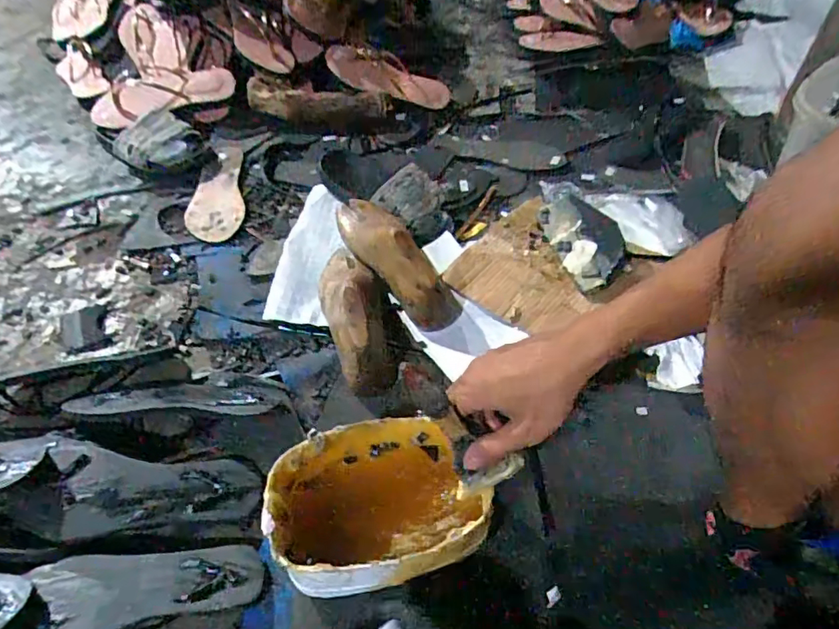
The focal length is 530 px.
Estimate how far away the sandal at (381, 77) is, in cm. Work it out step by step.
Opposite edges: (325, 59), (451, 94)
True size ≈ 24.6 cm
Apparent size = sqrt((451 - 325)^2 + (94 - 59)^2) = 131 px
Distance from the camera = focal length * true size / apparent size = 530 * 24.6 / 131 = 99.5 cm
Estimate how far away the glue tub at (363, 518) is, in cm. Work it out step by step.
Opposite edges: (261, 509), (491, 509)
True size ≈ 21.1 cm
Apparent size = 491 - 261 = 230 px
Distance from the camera = focal length * true size / apparent size = 530 * 21.1 / 230 = 48.6 cm
